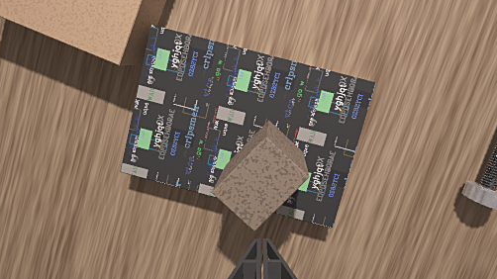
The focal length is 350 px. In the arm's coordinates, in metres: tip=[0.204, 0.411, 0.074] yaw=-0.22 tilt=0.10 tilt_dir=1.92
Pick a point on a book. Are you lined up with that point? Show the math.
Book: pixel (230, 106)
Going straight down, the gripper lands at: (267, 182)
Offset right in the picture ≈ -0.039 m
Offset up in the picture ≈ 0.049 m
Picture right, in the arm's axes = (cos(yaw), sin(yaw)) = (cos(-0.22), sin(-0.22)) = (0.976, -0.218)
Picture up, in the arm's axes = (-sin(yaw), cos(yaw)) = (0.218, 0.976)
Move = offset right · picture right + offset up · picture up = -0.039 · (0.976, -0.218) + 0.049 · (0.218, 0.976) = (-0.027, 0.056) m
Target = tip + move = (0.204, 0.411) + (-0.027, 0.056) = (0.177, 0.467) m
Length of the move = √((-0.027)² + 0.056²) = 0.062 m
Lined up (within 0.02 m)? 0.062 ≥ 0.02, so no
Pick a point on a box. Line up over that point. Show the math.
Box: pixel (261, 176)
Going straight down, the gripper lands at: (267, 182)
Offset right in the picture ≈ -0.004 m
Offset up in the picture ≈ 0.004 m
Picture right, in the arm's axes = (cos(yaw), sin(yaw)) = (cos(-0.22), sin(-0.22)) = (0.976, -0.218)
Picture up, in the arm's axes = (-sin(yaw), cos(yaw)) = (0.218, 0.976)
Move = offset right · picture right + offset up · picture up = -0.004 · (0.976, -0.218) + 0.004 · (0.218, 0.976) = (-0.003, 0.005) m
Target = tip + move = (0.204, 0.411) + (-0.003, 0.005) = (0.201, 0.416) m
Length of the move = √((-0.003)² + 0.005²) = 0.006 m
Lined up before moving (within 0.02 m)? 0.006 < 0.02, so yes
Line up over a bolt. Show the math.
Bolt: pixel (496, 168)
Going straight down, the gripper lands at: (267, 182)
Offset right in the picture ≈ 0.220 m
Offset up in the picture ≈ -0.013 m, after correcting for the viewing angle (in raw pixels, the point is above the landing spot)
Picture right, in the arm's axes = (cos(yaw), sin(yaw)) = (cos(-0.22), sin(-0.22)) = (0.976, -0.218)
Picture up, in the arm's axes = (-sin(yaw), cos(yaw)) = (0.218, 0.976)
Move = offset right · picture right + offset up · picture up = 0.220 · (0.976, -0.218) + (-0.013) · (0.218, 0.976) = (0.212, -0.061) m
Target = tip + move = (0.204, 0.411) + (0.212, -0.061) = (0.416, 0.350) m
Length of the move = √(0.212² + (-0.061)²) = 0.221 m
Lined up before moving (within 0.02 m)? 0.221 ≥ 0.02, so no
